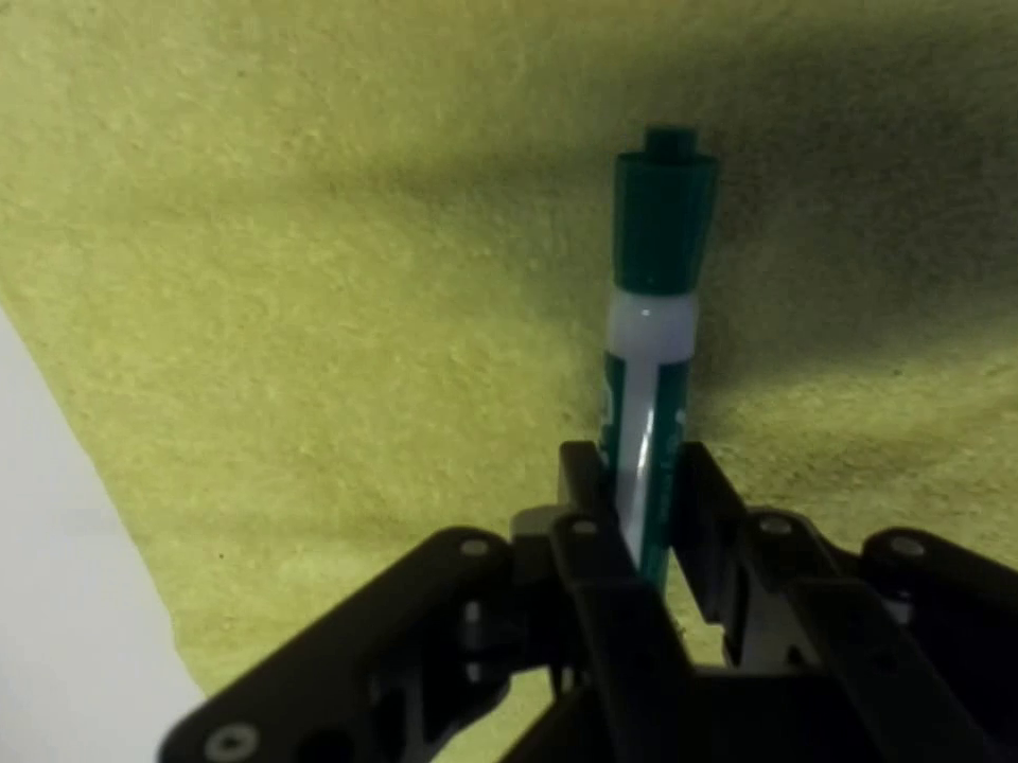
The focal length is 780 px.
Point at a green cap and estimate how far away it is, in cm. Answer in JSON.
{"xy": [663, 176], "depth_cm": 13.5}
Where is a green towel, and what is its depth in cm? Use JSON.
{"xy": [276, 189], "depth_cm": 18.3}
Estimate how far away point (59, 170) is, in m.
0.193
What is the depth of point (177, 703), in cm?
28.4
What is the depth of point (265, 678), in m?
0.092
